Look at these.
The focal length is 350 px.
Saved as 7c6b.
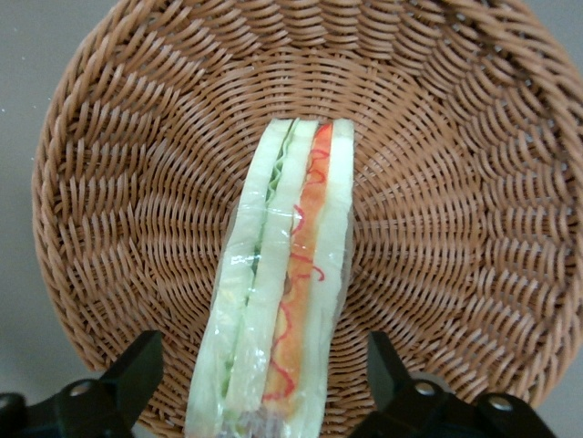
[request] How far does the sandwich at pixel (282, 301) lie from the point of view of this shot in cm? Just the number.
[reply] 13.5
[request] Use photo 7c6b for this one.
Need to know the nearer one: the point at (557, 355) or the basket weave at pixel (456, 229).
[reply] point at (557, 355)
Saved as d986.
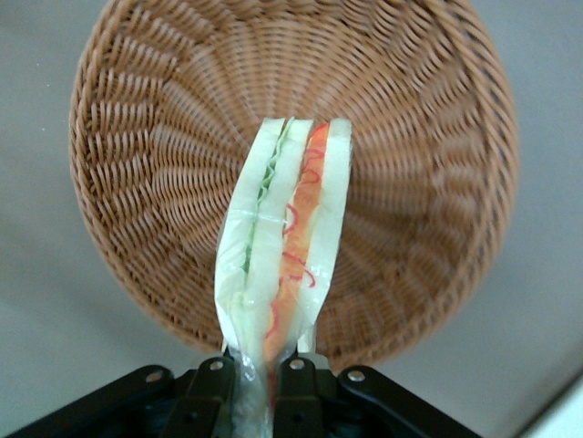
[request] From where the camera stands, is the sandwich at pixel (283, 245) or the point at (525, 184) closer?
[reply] sandwich at pixel (283, 245)
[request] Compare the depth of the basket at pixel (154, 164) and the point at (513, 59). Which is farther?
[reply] basket at pixel (154, 164)
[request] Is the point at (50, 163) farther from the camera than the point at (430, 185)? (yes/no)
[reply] yes
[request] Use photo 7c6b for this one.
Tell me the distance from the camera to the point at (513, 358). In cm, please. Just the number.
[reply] 18.5
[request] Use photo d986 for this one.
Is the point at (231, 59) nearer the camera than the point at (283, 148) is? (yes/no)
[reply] no
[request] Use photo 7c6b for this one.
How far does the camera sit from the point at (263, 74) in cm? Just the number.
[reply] 20.3
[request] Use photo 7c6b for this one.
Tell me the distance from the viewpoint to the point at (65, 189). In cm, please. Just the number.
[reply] 19.5
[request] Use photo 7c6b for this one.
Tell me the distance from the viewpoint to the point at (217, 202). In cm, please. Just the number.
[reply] 21.7
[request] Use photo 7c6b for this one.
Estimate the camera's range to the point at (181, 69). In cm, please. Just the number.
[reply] 19.8
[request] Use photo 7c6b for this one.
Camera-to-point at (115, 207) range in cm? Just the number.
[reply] 22.2
